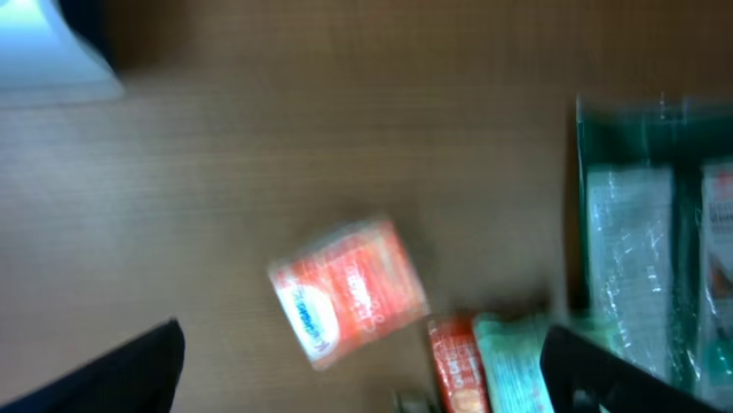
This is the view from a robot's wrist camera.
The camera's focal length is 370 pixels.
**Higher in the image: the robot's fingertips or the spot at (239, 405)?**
The robot's fingertips.

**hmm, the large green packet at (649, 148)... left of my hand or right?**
Right.

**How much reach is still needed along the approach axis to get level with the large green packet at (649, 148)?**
15.2cm.

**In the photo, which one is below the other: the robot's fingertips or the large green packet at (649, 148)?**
The robot's fingertips.

